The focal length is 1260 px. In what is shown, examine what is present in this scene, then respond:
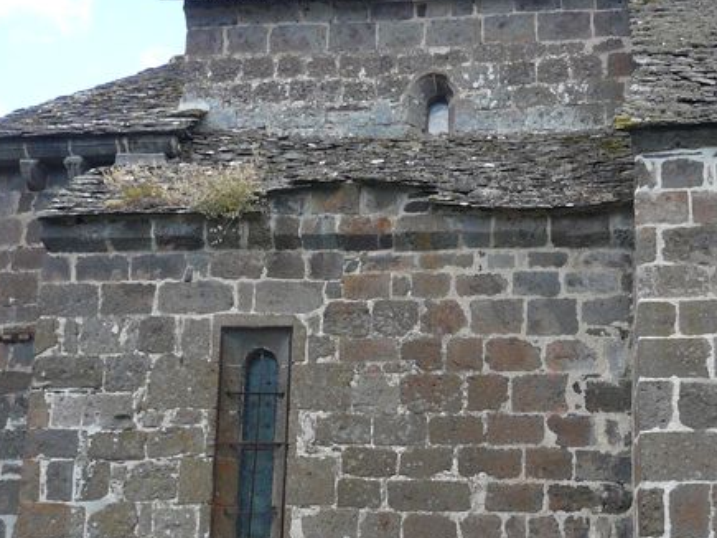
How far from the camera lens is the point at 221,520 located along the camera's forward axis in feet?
36.6

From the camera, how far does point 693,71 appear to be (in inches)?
430

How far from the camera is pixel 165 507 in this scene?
36.5 ft

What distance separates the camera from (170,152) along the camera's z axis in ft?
41.7

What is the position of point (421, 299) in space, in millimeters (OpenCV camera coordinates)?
(561, 272, 11240)

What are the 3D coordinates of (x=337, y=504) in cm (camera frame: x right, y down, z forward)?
(-18, 203, 1091)

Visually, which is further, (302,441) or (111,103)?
(111,103)

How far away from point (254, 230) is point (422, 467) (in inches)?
105

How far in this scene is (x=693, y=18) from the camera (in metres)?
12.2

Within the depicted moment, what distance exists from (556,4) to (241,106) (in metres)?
3.48

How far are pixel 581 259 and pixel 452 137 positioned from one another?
2200mm

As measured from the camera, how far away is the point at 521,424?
10.8m

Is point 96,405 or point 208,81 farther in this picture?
point 208,81

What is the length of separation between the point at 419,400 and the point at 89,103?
17.2 ft

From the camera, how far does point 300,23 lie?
13.7 m

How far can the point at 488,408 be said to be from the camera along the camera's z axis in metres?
10.9

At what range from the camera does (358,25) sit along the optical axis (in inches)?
535

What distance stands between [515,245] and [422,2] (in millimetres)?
3570

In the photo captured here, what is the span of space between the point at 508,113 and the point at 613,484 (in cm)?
425

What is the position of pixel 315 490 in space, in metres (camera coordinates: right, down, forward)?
(-0.37, 1.92, 10.98)

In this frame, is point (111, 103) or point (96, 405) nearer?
point (96, 405)
